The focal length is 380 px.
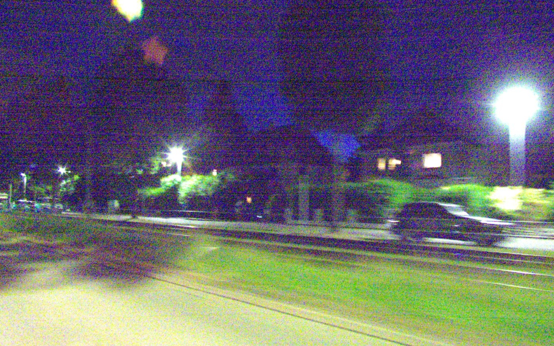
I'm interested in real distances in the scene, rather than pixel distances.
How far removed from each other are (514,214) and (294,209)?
14007mm

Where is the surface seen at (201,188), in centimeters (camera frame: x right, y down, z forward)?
(-678, 141, 3538)

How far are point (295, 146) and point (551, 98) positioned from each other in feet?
88.1

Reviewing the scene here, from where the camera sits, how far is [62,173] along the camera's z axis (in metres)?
44.3

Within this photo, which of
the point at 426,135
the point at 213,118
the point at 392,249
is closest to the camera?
the point at 392,249

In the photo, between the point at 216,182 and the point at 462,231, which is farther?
the point at 216,182

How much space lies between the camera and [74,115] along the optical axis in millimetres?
45526

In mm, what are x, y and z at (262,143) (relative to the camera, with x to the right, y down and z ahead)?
(-1755, -3668, 49689)

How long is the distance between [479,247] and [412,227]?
2.33 meters

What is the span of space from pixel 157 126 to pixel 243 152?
63.8ft

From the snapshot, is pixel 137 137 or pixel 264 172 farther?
pixel 264 172

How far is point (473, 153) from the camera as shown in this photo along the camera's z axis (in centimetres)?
3123

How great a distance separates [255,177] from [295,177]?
4.77 metres

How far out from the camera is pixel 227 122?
174ft

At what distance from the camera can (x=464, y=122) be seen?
35.6 meters

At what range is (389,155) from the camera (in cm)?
3391

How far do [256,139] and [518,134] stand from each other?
36913 millimetres

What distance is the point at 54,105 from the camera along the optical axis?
143ft

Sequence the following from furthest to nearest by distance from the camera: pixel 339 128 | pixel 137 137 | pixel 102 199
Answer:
1. pixel 102 199
2. pixel 137 137
3. pixel 339 128

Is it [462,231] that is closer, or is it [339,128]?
[462,231]

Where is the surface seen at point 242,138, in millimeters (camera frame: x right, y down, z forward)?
(-4788, -4762, 55678)

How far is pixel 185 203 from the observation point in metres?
36.2

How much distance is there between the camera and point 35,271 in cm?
876
